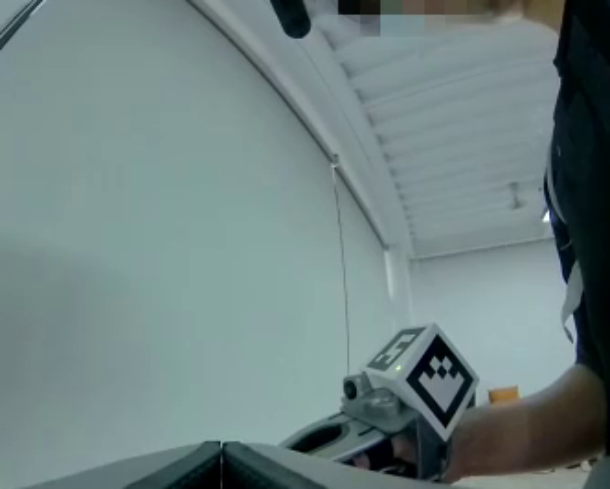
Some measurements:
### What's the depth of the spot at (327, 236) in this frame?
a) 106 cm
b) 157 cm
b) 157 cm

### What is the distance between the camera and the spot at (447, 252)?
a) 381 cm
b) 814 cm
a) 381 cm

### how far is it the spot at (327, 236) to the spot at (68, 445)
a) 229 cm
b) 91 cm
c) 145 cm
c) 145 cm

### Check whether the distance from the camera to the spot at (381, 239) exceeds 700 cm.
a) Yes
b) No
b) No

